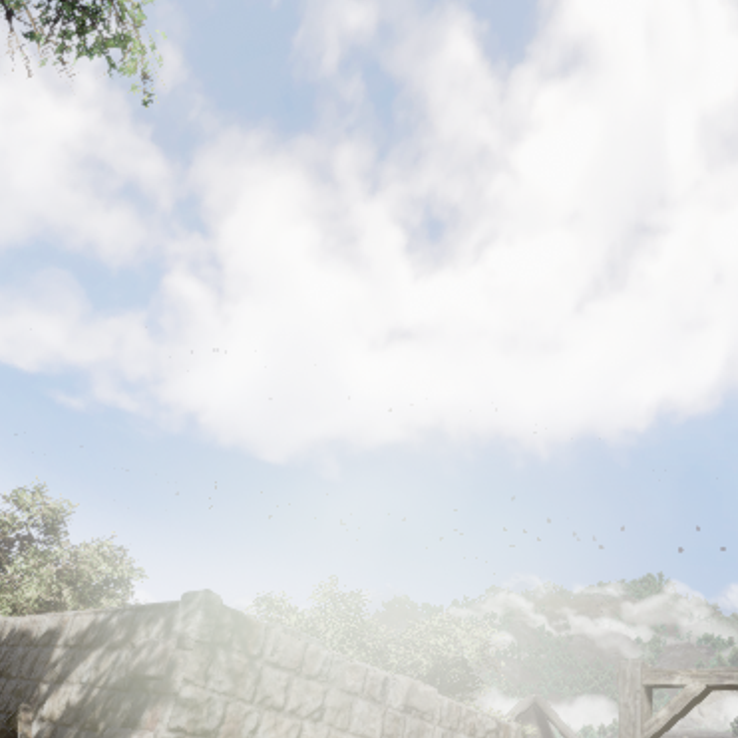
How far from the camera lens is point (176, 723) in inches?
217

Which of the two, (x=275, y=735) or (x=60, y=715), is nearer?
(x=275, y=735)

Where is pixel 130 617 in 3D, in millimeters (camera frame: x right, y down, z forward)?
(-2636, 2793, 6874)

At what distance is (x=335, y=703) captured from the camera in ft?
22.4

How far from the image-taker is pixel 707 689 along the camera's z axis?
6.42 m

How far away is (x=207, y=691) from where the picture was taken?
5.82 meters

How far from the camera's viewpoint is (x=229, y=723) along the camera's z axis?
587 centimetres

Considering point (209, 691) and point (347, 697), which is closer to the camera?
point (209, 691)

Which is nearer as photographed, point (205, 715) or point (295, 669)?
point (205, 715)

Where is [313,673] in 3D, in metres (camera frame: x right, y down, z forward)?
(-0.62, 3.43, 6.75)

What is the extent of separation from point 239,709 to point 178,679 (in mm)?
757

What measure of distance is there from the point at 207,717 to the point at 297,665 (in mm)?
1170

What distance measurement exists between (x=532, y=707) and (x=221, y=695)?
23473 millimetres

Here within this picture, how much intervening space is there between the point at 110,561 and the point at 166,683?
11.5 meters

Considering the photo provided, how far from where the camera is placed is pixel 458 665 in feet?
50.0

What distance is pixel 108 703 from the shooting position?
6193 millimetres

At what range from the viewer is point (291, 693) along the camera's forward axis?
6465 mm

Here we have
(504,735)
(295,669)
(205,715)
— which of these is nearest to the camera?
(205,715)

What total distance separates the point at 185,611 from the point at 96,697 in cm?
149

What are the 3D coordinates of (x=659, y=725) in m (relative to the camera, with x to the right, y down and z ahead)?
(3.28, 4.03, 6.54)

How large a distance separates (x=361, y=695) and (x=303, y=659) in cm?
101

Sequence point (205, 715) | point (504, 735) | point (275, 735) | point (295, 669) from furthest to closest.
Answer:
1. point (504, 735)
2. point (295, 669)
3. point (275, 735)
4. point (205, 715)

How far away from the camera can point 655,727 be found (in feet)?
21.5
